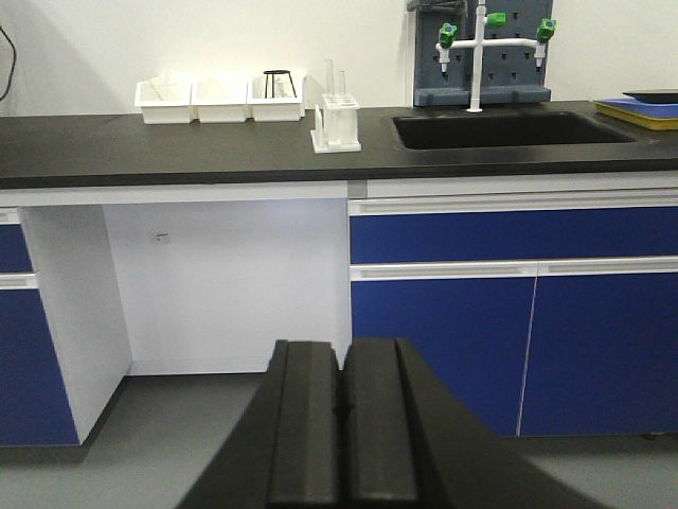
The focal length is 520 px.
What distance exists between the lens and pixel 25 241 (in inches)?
42.55

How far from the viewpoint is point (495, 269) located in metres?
1.094

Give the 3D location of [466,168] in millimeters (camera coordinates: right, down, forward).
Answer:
(243, -131, 995)

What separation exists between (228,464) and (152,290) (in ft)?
5.019

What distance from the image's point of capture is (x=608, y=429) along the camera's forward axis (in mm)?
1228

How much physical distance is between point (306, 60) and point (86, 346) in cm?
103.6

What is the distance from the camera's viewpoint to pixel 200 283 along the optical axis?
1.499 meters

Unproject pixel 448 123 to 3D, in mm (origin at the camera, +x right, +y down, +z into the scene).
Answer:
(314, -323, 1491)

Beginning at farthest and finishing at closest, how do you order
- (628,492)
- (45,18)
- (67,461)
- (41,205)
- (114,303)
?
(45,18) → (114,303) → (67,461) → (628,492) → (41,205)

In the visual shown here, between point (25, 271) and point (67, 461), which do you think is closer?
point (25, 271)

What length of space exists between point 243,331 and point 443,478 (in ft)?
5.034

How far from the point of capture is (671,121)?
1.192 m

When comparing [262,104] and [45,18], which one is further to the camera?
[45,18]

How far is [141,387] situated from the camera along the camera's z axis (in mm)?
1560

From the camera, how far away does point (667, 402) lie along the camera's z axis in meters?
1.201

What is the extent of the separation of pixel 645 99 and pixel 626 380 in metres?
0.652

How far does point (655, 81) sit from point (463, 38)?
2.089 ft

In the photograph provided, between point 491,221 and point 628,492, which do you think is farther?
point 628,492

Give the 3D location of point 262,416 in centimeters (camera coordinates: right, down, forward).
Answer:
(-1.3, 3.0, 8.7)

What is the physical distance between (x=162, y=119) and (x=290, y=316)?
0.677 meters

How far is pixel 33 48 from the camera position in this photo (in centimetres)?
165.6

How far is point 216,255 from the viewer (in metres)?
1.466

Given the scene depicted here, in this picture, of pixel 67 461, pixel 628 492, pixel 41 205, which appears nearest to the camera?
pixel 41 205
